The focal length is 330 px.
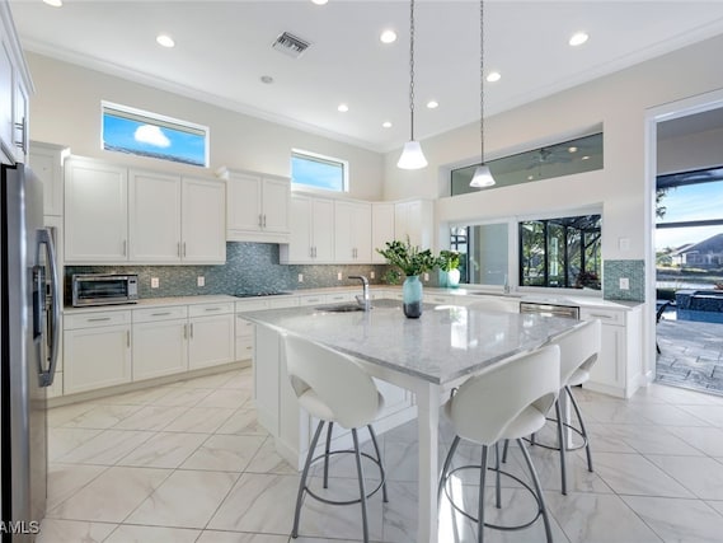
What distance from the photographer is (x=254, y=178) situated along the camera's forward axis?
170 inches

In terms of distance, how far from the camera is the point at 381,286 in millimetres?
5797

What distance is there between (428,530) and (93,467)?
217 cm

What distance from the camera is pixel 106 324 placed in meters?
3.13

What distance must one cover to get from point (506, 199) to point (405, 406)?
326 cm

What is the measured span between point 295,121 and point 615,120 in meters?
4.00

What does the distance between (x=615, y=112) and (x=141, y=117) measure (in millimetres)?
5318

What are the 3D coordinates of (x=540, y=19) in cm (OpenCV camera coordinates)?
(153, -216, 288)

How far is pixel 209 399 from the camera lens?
316 cm

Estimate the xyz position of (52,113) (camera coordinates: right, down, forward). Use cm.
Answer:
(-309, -157, 330)

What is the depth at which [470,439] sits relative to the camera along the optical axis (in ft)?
4.38

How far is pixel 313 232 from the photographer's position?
5.01m

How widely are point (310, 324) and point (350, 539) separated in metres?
1.06

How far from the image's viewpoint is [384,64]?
3533 millimetres

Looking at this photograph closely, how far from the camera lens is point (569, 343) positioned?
1.78m

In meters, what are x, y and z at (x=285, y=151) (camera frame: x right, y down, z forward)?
(-1.15, -1.79, 4.98)

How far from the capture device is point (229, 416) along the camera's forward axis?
2825 mm

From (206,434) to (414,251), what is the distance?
6.84ft

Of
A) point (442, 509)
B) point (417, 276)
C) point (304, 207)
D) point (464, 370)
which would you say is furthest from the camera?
point (304, 207)

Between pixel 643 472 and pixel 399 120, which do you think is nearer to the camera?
pixel 643 472

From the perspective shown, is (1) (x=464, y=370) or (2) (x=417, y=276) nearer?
(1) (x=464, y=370)

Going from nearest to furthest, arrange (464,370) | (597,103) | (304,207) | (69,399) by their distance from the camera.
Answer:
(464,370), (69,399), (597,103), (304,207)
